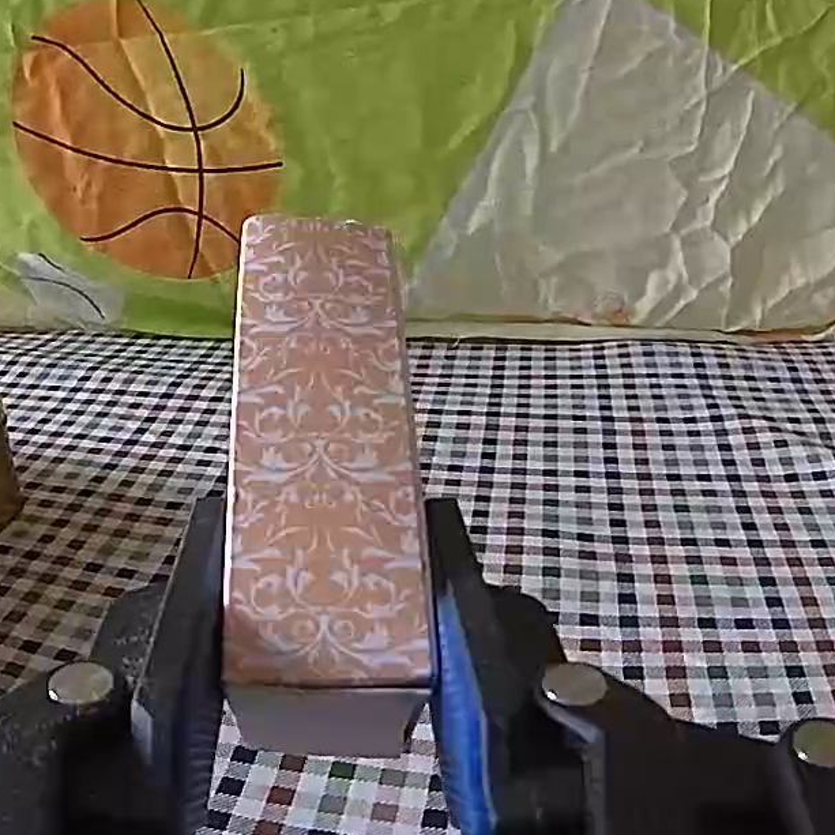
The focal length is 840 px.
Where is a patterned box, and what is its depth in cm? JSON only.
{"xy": [324, 444], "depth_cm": 10.8}
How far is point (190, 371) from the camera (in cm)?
45.7
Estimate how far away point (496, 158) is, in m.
0.424
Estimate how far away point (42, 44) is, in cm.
42.7
